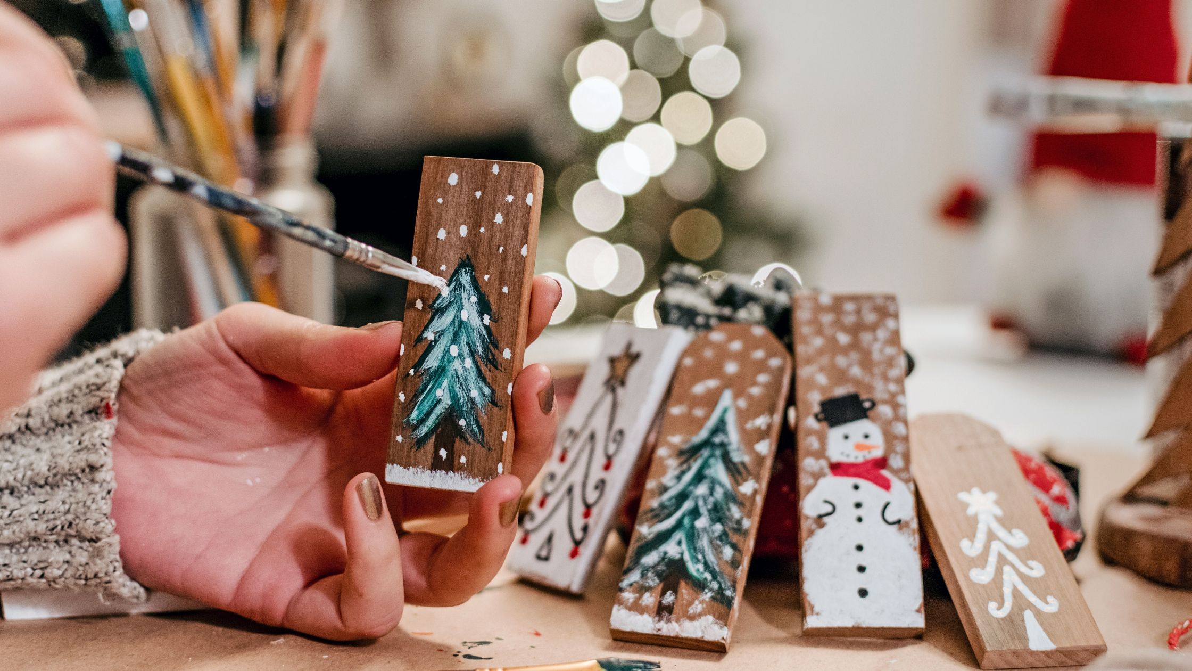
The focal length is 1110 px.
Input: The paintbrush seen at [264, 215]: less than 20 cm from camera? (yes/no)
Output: No
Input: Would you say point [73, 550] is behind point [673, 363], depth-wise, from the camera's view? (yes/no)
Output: No
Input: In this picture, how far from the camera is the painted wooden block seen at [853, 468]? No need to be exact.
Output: Roughly 35 cm
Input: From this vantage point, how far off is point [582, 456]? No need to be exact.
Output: Roughly 38 cm
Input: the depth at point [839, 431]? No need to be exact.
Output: Roughly 35 cm
